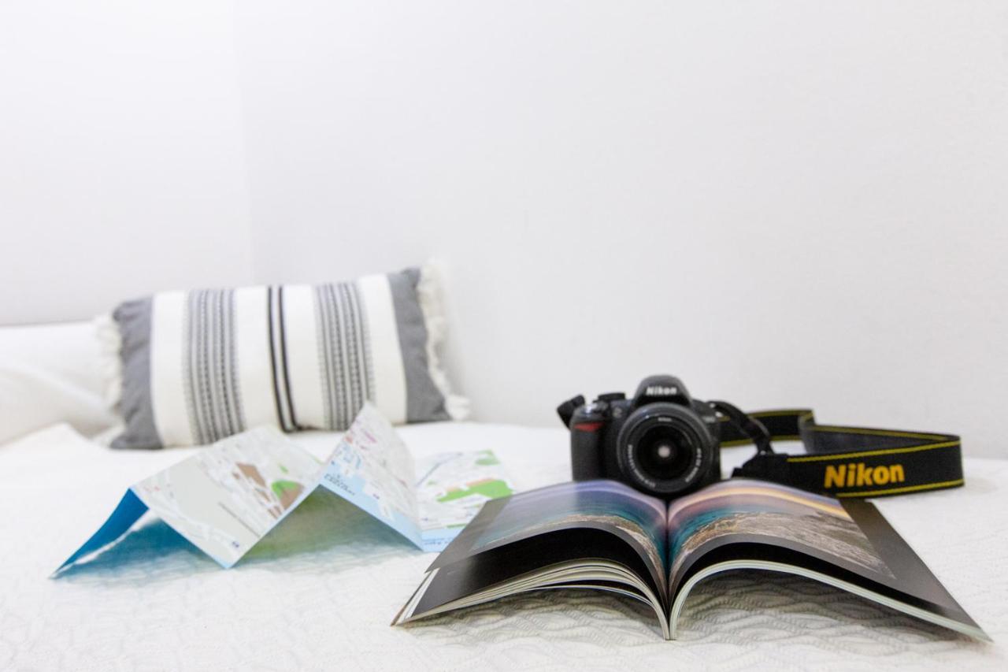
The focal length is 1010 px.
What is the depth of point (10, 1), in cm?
137.2
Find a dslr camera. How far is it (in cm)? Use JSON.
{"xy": [645, 438], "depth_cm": 81.0}
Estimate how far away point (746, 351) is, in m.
1.13
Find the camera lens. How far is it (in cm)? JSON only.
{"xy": [665, 449], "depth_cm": 80.3}
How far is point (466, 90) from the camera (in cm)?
135.3
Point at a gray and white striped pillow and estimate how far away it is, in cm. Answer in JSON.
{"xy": [279, 358], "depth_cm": 127.4}
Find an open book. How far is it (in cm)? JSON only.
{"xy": [680, 548], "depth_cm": 64.8}
